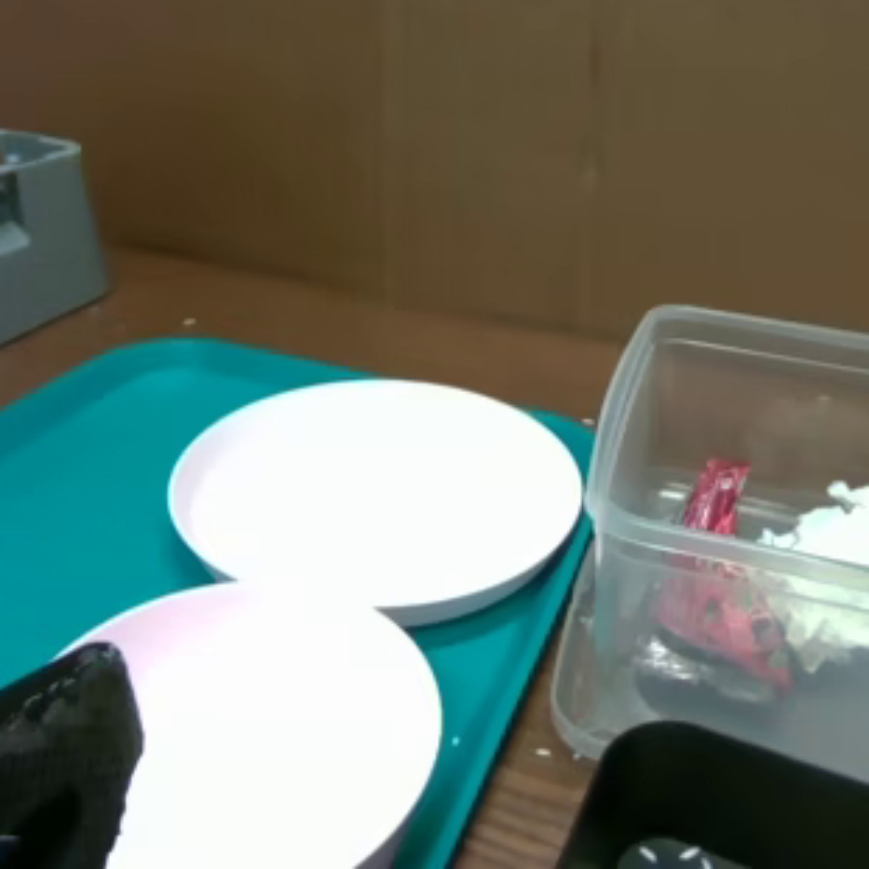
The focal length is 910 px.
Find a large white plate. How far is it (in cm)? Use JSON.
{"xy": [384, 490], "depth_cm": 43.7}
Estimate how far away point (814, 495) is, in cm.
44.5
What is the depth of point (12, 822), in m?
0.075
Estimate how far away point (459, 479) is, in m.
0.449
